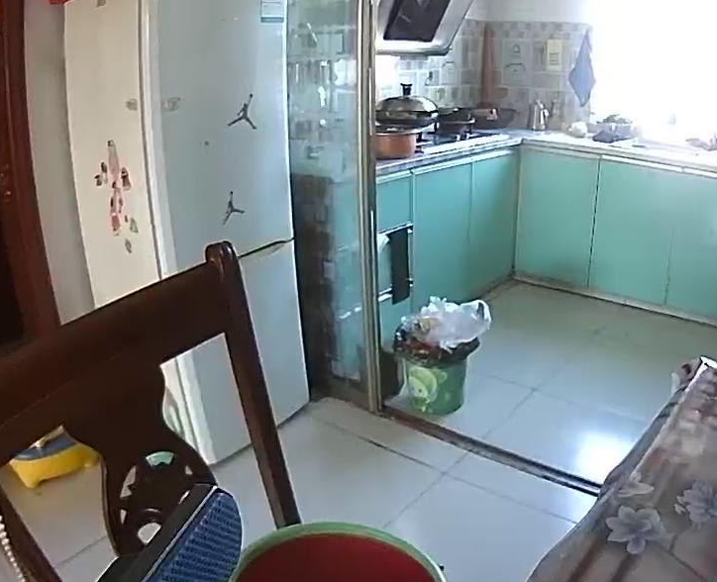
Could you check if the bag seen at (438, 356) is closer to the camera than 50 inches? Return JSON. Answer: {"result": false}
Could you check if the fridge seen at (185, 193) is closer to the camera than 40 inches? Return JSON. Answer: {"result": false}
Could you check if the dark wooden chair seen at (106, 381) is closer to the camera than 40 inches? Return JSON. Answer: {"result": true}
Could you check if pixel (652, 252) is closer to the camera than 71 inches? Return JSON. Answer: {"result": false}
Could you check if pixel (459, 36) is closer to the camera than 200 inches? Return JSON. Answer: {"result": true}
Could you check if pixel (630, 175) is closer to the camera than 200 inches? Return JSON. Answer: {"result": true}
